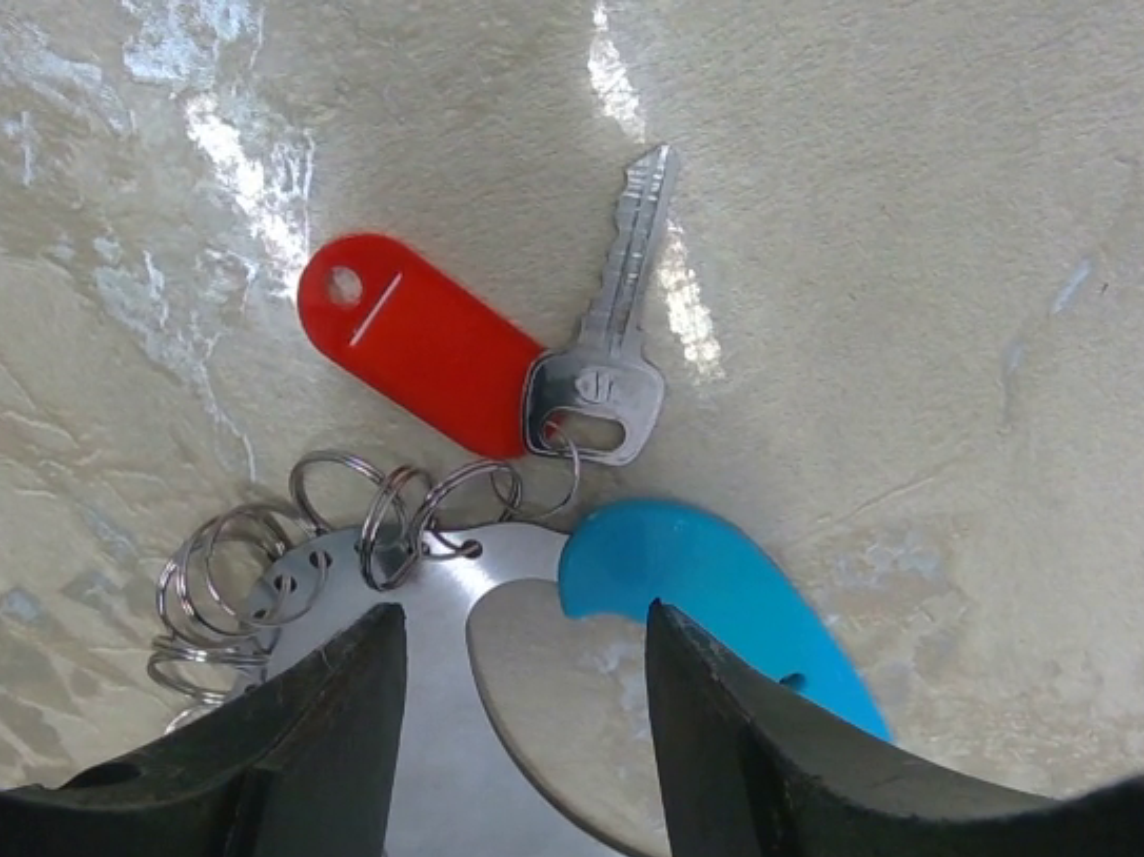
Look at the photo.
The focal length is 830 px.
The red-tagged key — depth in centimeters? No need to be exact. 13 centimeters
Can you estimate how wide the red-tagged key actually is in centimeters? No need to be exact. 2 centimeters
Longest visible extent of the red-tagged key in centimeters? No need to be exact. 4 centimeters
